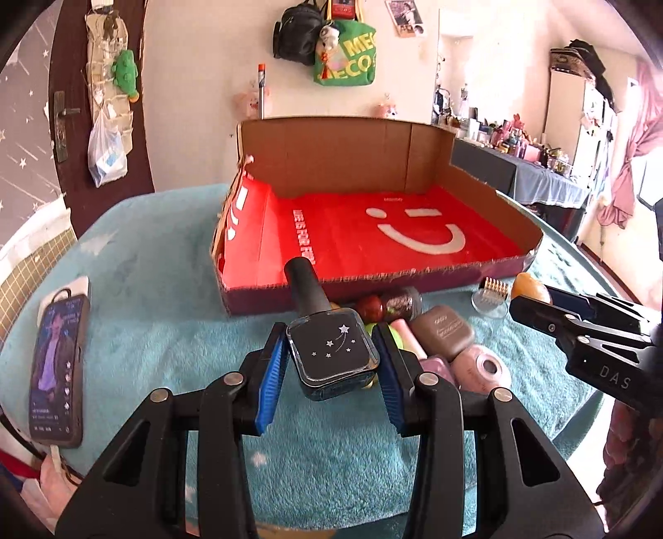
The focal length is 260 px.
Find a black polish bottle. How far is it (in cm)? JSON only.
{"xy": [335, 354], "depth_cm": 9.7}
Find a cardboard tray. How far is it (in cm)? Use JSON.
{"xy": [325, 154], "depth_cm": 38.6}
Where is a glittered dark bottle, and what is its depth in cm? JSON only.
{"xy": [397, 304], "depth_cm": 20.6}
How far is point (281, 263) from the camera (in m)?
0.267
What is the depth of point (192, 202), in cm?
41.4
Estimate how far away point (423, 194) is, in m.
0.458
